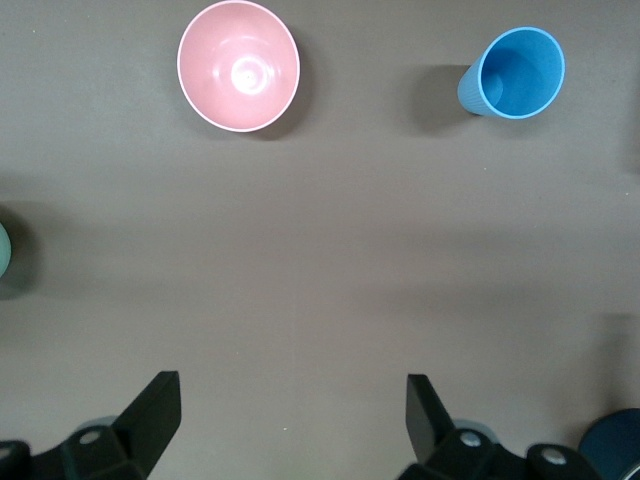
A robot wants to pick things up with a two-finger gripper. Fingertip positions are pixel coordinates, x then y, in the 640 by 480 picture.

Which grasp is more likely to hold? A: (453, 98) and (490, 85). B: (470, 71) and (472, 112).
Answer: A

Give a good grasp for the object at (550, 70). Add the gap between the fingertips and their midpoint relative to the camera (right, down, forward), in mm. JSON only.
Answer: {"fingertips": [[471, 128], [499, 93]], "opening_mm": 43, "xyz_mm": [171, -137, 405]}

